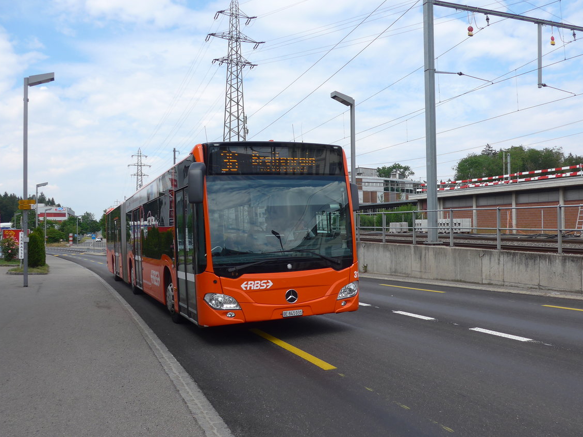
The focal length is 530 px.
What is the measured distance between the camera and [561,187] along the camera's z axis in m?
37.5

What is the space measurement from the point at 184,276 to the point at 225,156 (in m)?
2.04

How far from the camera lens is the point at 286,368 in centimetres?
605

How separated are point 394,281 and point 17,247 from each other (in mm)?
25266

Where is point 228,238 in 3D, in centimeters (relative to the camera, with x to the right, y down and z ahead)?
(-85, 27, 716)

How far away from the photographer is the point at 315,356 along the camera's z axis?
654 centimetres

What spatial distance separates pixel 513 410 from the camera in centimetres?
446

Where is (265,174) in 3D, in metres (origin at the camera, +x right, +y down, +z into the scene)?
(-0.38, -0.63, 7.64)

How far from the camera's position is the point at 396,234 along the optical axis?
19922 millimetres

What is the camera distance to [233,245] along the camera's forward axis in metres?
7.16

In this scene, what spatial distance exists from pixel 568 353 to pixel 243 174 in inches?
186

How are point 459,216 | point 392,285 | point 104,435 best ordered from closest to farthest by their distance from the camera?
point 104,435
point 392,285
point 459,216

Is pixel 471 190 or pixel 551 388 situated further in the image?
pixel 471 190

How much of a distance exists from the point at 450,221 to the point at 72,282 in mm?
13371

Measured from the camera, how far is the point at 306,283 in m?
7.39

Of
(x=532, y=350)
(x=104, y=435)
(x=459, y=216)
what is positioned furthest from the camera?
(x=459, y=216)

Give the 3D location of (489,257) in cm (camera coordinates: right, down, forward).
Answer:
(532, 106, 1424)

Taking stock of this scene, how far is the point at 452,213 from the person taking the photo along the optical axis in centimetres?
1592

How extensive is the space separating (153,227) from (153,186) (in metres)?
0.89

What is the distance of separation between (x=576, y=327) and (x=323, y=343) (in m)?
3.86

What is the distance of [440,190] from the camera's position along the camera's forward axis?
48.7 metres

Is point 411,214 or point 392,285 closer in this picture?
point 392,285
